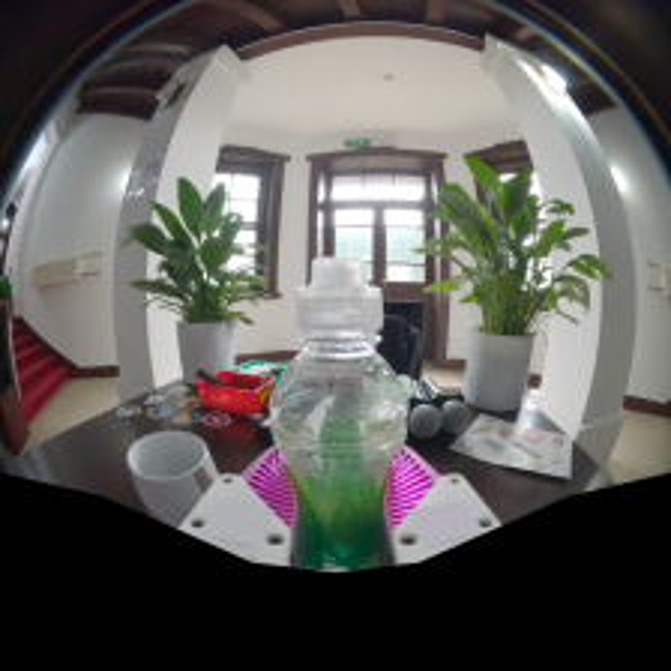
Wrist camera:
distance from camera to the spot at 492,232? Round it. Answer in a sentence. -> The depth is 0.5 m.
What is the range offset of the spot at 241,181 behind the spot at 214,435? Round it. Tell me briefly. -> 2.7 m.
Estimate the distance between the camera and the spot at 295,286. Round it. Tell me briefly. -> Looks like 3.5 m.
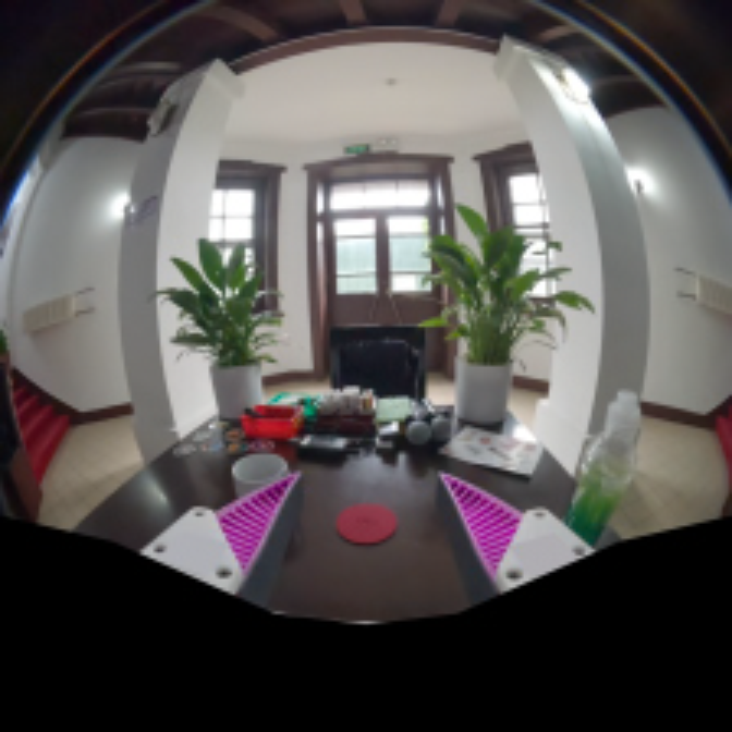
distance from camera to the small red round coaster @ 367,521? Round it. Answer in a sentence. -> The depth is 0.4 m.
What is the range offset of the cluttered tea tray @ 338,423 behind the grey bowl @ 256,472? Round it. Tell me briefly. -> 0.3 m.
Estimate the distance between the camera and the spot at 488,200. Round it. Tell me briefly. -> Looks like 2.8 m.
